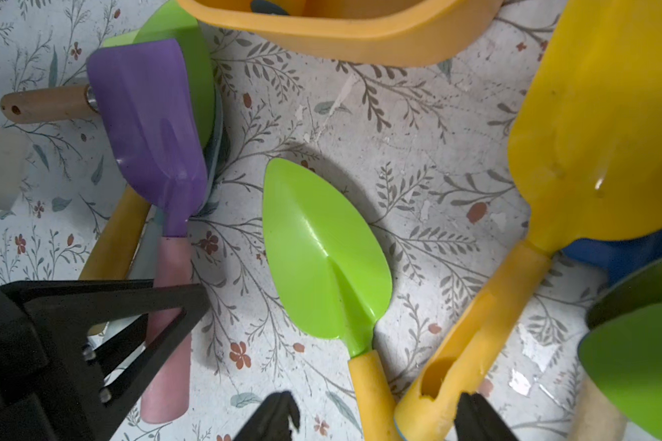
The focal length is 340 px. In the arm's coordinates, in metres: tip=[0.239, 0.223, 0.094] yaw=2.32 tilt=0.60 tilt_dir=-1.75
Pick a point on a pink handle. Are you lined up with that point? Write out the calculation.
Pink handle: at (164, 403)
Going straight down, the gripper lands at: (442, 324)
Gap right in the picture ≈ -0.160 m
Gap up in the picture ≈ -0.055 m
Picture right, in the arm's axes = (cos(yaw), sin(yaw)) = (cos(2.32), sin(2.32)) = (-0.681, 0.732)
Picture up, in the arm's axes = (-sin(yaw), cos(yaw)) = (-0.732, -0.681)
Move = gap right × picture right + gap up × picture up = -0.160 × (-0.681, 0.732) + (-0.055) × (-0.732, -0.681) = (0.149, -0.080) m
Target = tip + move = (0.239, 0.223) + (0.149, -0.080) = (0.388, 0.143) m
Distance to move = √(0.149² + (-0.080)²) = 0.169 m
Lined up (within 0.02 m)? 0.169 ≥ 0.02, so no
